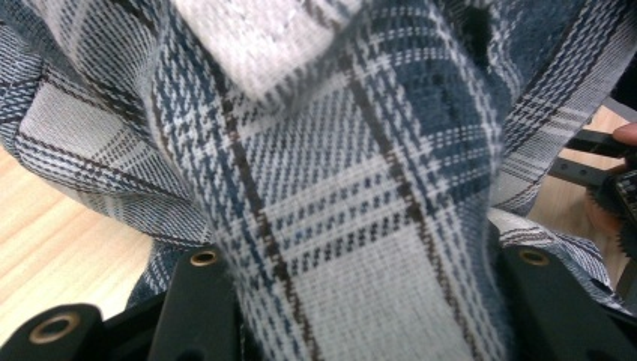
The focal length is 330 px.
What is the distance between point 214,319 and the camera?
0.061 m

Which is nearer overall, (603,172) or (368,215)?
(368,215)

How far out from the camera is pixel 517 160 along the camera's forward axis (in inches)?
3.79

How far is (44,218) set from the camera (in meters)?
0.179

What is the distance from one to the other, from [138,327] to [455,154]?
3.03 inches

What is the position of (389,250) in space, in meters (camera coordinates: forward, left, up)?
(0.057, -0.012, -0.012)

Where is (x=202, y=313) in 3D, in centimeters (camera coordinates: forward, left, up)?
(6.3, 2.3, -2.6)

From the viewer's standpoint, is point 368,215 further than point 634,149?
No

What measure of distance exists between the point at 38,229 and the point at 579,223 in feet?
1.202

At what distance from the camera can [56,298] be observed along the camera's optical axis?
167 millimetres

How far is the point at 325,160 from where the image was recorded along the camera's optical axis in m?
0.058

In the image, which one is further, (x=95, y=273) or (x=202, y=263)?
(x=95, y=273)

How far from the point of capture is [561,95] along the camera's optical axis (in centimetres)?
8.1

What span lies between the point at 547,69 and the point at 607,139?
163 millimetres

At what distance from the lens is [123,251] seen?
18.1cm

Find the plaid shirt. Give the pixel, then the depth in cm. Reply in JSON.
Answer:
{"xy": [331, 196], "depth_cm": 5.7}

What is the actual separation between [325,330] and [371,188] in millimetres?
26

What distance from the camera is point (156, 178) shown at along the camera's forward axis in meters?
0.091
